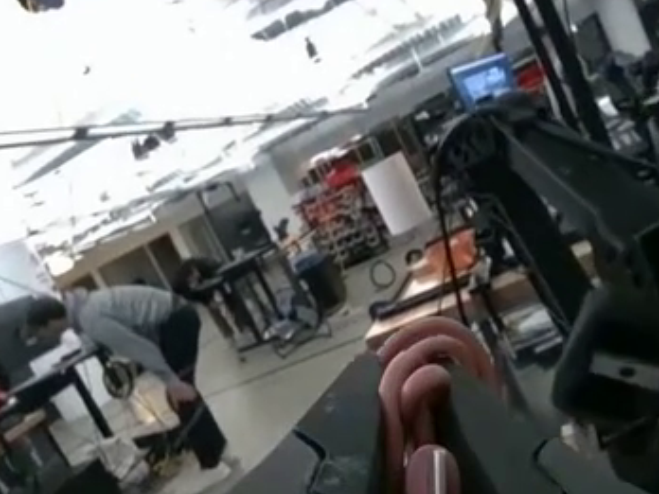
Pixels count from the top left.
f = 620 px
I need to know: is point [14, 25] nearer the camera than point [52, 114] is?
Yes

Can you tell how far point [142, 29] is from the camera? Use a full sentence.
Point [142, 29] is at a depth of 4.77 metres.

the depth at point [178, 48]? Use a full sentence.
Seen from the camera, point [178, 48] lies at a depth of 5.21 metres.

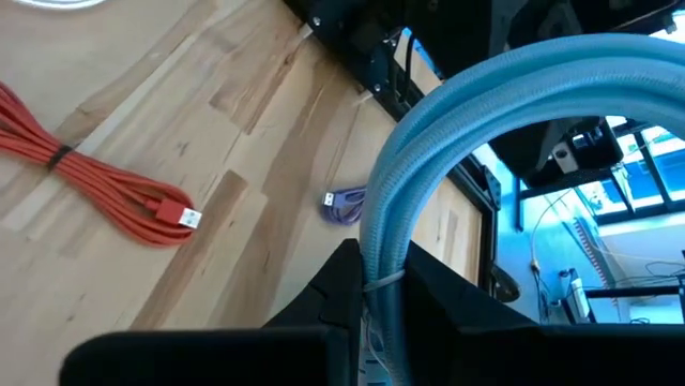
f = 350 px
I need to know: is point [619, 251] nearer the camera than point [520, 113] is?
No

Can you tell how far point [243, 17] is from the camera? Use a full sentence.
Point [243, 17] is at a depth of 0.34 metres.

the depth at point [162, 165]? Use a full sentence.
Seen from the camera, point [162, 165] lies at a depth of 0.25 metres.

